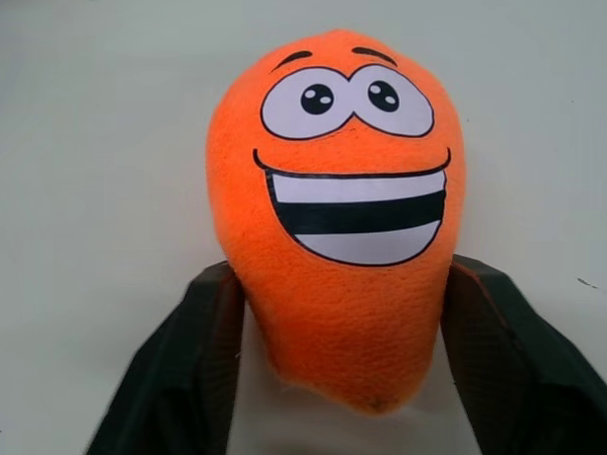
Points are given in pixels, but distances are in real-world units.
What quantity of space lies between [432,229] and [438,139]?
2.3cm

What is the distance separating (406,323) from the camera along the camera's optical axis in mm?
79

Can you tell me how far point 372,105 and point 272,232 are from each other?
0.037 meters

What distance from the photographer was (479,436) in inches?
2.89

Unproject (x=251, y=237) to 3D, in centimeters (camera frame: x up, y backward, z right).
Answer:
(-0.2, -8.3, -1.1)

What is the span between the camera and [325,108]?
87 mm

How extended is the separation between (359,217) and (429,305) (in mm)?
24

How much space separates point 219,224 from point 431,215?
47 mm

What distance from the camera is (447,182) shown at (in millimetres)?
88

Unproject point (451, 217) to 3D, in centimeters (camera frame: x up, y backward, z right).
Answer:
(0.2, -8.7, 3.3)

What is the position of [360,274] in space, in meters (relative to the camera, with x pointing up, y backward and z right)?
(-0.009, -0.078, 0.011)

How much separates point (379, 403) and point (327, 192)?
0.045m

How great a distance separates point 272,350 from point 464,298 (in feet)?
0.138

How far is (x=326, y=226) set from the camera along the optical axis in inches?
3.11

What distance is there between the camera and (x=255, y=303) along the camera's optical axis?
8.5 centimetres

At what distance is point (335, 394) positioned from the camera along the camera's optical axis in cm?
8.1

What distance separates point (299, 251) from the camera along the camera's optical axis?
0.260ft

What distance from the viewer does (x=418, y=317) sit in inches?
3.15
